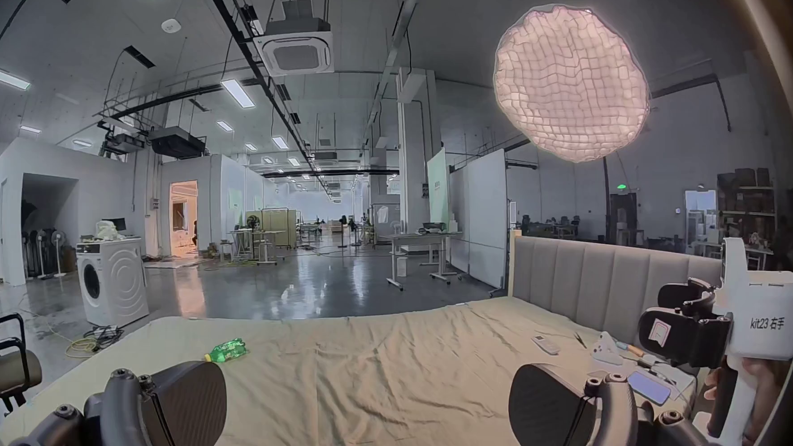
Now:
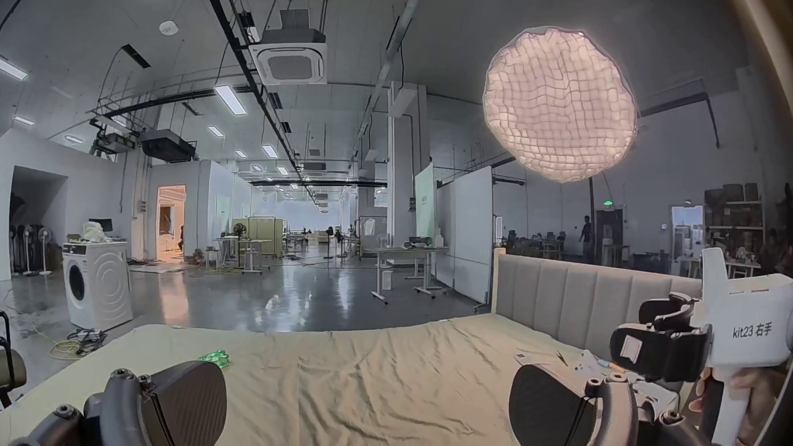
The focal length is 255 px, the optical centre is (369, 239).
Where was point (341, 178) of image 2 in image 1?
[353, 166]
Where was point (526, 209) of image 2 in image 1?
[539, 193]
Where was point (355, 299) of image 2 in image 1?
[370, 286]
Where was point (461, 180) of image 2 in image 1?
[473, 164]
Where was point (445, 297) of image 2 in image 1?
[461, 283]
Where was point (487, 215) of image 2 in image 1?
[501, 200]
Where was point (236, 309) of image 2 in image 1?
[252, 300]
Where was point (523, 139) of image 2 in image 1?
[536, 118]
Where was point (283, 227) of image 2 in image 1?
[296, 218]
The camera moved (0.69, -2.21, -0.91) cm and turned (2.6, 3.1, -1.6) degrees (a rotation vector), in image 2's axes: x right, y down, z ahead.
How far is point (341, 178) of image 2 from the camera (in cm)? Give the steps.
Match in image 1: (353, 166)
Lens distortion: small
Corrected for the turn = (353, 166) rotated by (-2.6, -3.1, 1.6) degrees = (341, 177)
Parallax in y = 177 - 178 = -1 px, too small to triangulate
Depth by eye ≈ 789.9 cm
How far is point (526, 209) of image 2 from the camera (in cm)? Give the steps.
Match in image 1: (539, 193)
Lens distortion: too large to triangulate
Depth by eye ≈ 841.5 cm
